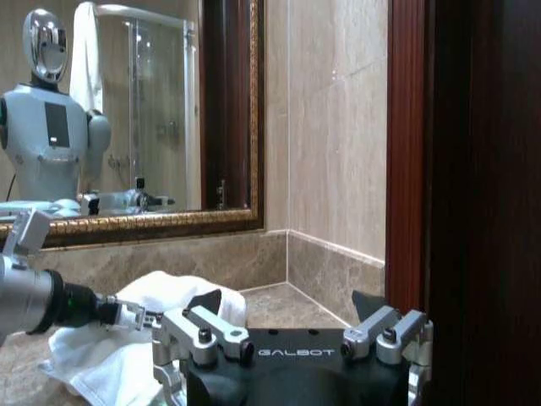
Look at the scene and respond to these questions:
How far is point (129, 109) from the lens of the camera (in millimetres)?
721

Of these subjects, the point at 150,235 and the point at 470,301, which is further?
the point at 150,235

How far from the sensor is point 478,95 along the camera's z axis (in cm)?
43.5

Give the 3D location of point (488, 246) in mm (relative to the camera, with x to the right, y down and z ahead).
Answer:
(333, 47, 425)

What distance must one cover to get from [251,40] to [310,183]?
1.062 feet

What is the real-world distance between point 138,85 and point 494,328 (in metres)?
0.855

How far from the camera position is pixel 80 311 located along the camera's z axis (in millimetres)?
370

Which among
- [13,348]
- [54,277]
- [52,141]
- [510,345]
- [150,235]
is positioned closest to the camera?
[54,277]

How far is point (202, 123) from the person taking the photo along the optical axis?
65.30 inches

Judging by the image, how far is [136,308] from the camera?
411 mm

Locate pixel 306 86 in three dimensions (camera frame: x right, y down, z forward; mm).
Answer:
(84, -237, 720)

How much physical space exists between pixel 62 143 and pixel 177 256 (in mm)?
776

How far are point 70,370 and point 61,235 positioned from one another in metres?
0.266

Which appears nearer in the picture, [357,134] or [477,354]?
[477,354]

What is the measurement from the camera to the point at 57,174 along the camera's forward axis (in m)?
1.056

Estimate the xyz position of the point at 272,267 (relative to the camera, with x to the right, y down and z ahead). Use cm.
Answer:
(-0.5, 12.8, 77.4)

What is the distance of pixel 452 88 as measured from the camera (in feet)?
1.373

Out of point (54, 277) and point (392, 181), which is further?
point (392, 181)

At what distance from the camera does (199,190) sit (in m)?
1.738

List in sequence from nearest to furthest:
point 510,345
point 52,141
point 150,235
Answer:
point 510,345 → point 150,235 → point 52,141

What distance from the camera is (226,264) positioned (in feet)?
2.351

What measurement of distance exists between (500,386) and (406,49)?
41.0cm

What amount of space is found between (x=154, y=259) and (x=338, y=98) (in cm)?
50.4
